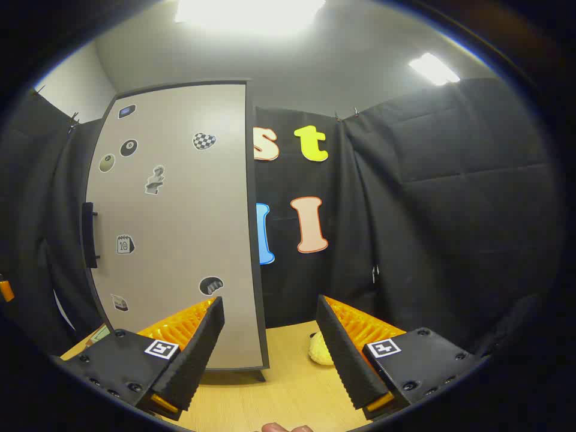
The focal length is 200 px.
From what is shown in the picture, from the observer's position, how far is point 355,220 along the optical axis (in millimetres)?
1055

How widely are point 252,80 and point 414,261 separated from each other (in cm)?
103.5

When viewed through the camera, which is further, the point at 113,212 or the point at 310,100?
the point at 310,100

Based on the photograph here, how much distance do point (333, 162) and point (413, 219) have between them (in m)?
0.586

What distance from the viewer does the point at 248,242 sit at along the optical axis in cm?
31.3

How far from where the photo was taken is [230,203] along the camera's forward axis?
0.305 metres

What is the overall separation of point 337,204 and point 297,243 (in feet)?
1.114

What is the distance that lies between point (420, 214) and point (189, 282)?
91.6cm

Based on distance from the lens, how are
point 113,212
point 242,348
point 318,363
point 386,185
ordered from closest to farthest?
point 113,212, point 242,348, point 318,363, point 386,185

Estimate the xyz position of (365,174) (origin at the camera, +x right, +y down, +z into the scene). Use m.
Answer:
(0.452, -0.272, 1.025)

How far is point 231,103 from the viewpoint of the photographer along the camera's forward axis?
31.6cm

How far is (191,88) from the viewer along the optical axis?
283 mm

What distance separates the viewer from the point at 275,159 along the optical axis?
0.999 meters

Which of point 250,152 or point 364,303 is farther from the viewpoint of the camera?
point 364,303

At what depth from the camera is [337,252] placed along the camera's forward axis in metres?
1.025

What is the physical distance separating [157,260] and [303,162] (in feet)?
3.087

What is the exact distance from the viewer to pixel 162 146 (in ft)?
0.861

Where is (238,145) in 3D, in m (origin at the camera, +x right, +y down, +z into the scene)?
(-0.086, -0.145, 0.317)

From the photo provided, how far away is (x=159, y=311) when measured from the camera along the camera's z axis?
0.792 feet

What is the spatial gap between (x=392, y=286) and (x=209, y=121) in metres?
1.146

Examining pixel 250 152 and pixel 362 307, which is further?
pixel 362 307

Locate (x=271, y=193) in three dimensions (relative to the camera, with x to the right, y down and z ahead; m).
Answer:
(-0.083, -0.130, 0.968)

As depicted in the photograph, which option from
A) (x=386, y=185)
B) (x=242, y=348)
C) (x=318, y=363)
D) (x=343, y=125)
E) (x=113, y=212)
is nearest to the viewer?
(x=113, y=212)
